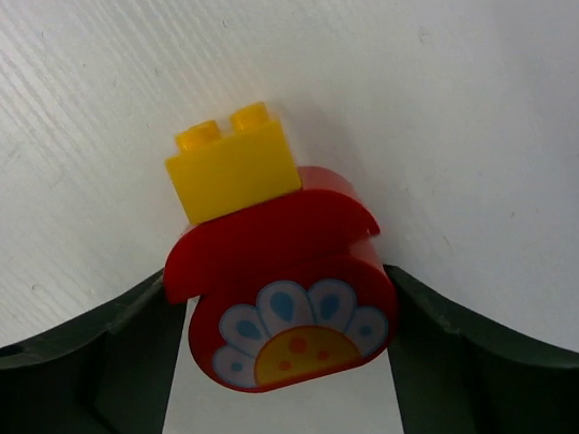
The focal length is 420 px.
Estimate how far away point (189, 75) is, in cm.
13.0
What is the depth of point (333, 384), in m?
0.167
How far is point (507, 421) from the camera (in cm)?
6.2
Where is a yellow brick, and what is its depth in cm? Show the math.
Location: (226, 174)
Edges: (174, 184), (286, 143)
Size in pixels = sqrt((286 - 174)^2 + (184 - 143)^2) = 119 px
True size ≈ 3.1 cm
Distance = focal length * true size / size in pixels = 420 * 3.1 / 119 = 10.9 cm
